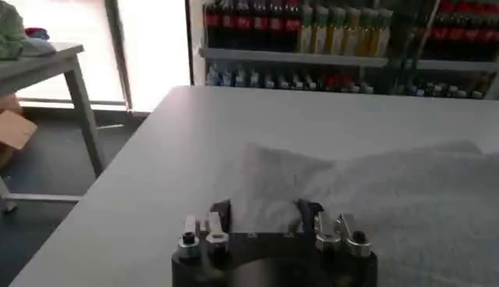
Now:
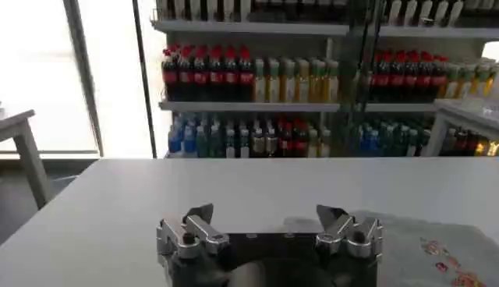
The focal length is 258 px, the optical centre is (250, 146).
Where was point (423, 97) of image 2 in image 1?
[483, 55]
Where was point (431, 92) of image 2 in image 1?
[492, 49]
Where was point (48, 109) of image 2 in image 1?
hidden
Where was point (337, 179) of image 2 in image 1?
[431, 116]
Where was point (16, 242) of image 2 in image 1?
[136, 147]
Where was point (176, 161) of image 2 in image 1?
[255, 92]
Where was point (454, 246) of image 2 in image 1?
out of view
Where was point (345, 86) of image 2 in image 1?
[397, 40]
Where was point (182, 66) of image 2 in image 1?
[225, 9]
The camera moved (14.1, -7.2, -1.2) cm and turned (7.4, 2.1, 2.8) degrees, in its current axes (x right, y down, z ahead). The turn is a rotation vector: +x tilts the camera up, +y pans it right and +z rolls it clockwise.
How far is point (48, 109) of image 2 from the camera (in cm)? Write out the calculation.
In image 1: hidden, so can't triangulate
Depth ≈ 189.9 cm
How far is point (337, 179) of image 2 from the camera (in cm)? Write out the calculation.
In image 1: (431, 116)
Lens distortion: small
Corrected for the turn = (431, 116) rotated by (-7.4, -2.1, -2.8) degrees = (415, 141)
Shift in x = 415 - 337 = 78 px
Pixels from centre = 415 - 250 = 165 px
Depth = (focal length * move right - pixels from centre * move ahead) / shift = (258 * 14.1 - 165 * (-1.2)) / 78 = (3637.8 - (-198)) / 78 = 3835.8 / 78 = 49.2 cm
